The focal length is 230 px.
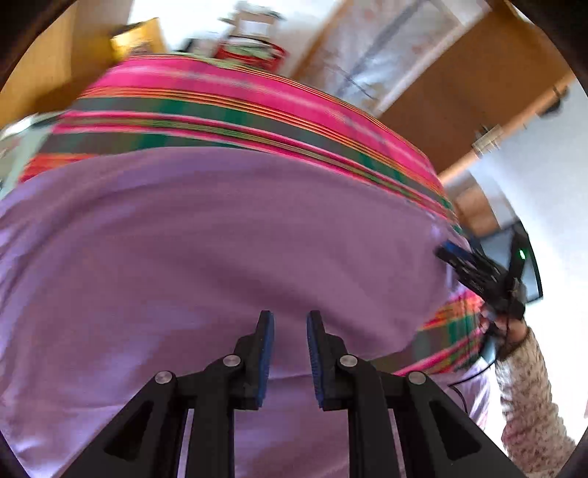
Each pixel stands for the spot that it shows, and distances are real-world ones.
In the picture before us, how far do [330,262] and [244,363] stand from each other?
130mm

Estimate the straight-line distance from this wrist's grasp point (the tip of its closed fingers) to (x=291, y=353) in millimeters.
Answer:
33

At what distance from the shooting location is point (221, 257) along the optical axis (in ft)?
0.477

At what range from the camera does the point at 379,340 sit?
19.0 cm

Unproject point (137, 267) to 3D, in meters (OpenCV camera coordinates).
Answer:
(-0.096, 0.006, 0.118)

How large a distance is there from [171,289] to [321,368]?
0.100 m

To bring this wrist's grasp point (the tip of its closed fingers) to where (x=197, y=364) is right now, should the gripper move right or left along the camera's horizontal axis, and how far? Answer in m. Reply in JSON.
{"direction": "left", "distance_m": 0.055}

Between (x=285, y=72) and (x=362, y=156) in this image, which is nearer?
(x=362, y=156)

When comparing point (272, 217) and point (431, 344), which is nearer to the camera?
point (272, 217)

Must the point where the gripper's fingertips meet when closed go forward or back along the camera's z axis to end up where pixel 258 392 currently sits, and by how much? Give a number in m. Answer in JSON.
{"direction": "back", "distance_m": 0.064}

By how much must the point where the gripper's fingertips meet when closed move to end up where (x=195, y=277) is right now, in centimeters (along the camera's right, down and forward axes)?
(-6.1, -2.2, 0.4)

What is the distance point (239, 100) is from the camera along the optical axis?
239 mm

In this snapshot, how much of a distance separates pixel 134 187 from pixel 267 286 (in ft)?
0.412

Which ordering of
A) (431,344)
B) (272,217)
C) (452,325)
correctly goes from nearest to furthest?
(272,217), (431,344), (452,325)

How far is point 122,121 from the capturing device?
0.504 feet

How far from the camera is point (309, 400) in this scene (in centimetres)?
13.7

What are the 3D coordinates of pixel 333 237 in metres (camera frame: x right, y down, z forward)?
(0.038, -0.019, 0.203)

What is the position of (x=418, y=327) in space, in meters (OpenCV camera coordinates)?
(0.149, 0.081, 0.227)

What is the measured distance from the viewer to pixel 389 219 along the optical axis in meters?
0.260

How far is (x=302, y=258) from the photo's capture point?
0.584ft

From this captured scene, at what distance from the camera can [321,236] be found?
0.197m

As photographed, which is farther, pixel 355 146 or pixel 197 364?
pixel 355 146

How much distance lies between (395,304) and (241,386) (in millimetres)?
196

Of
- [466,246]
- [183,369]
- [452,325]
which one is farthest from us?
[466,246]

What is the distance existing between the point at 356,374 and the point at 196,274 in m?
0.111

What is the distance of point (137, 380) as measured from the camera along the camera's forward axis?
3.64 inches

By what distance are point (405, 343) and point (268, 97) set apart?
367mm
